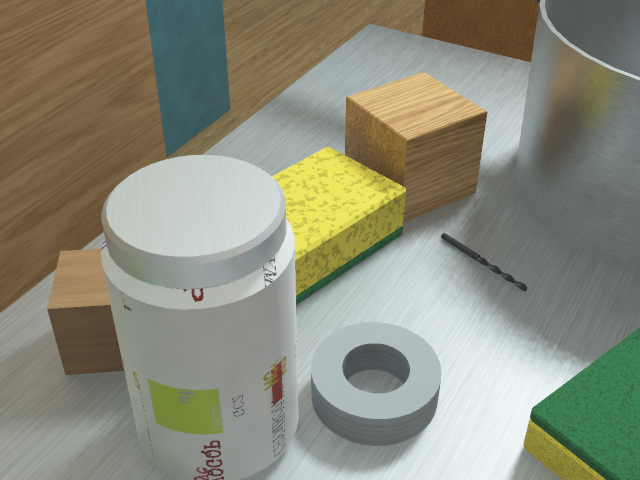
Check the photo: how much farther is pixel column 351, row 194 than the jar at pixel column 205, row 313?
Something like 180 mm.
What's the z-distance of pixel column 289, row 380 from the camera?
Around 350 mm.
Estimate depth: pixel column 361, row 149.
I'd estimate 519 mm.
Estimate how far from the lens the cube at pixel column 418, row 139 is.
It's roughly 478 mm from the lens.
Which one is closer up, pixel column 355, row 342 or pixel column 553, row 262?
Looks like pixel column 355, row 342.
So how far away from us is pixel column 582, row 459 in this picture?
The depth is 348 mm.
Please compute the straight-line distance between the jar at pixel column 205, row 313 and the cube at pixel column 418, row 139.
Estimated: 223 mm.
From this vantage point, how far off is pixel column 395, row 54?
I'd estimate 693 mm.
